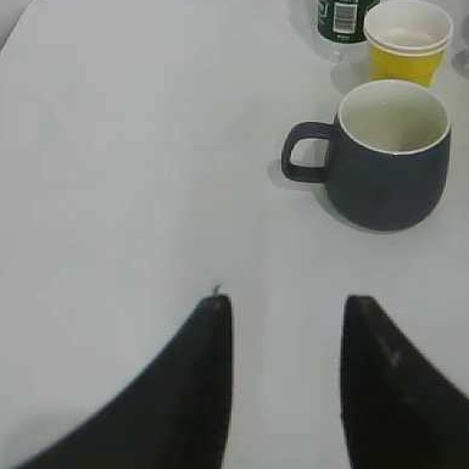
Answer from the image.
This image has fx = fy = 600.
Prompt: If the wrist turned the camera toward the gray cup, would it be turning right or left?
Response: right

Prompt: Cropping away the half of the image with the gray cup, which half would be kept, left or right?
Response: left

